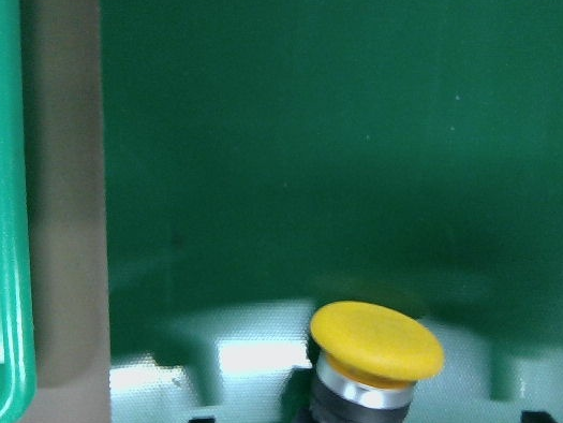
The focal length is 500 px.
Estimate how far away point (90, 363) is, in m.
0.228
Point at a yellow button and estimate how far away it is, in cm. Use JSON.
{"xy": [372, 339], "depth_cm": 13.8}
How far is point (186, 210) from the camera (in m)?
0.148
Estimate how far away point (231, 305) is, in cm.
15.4
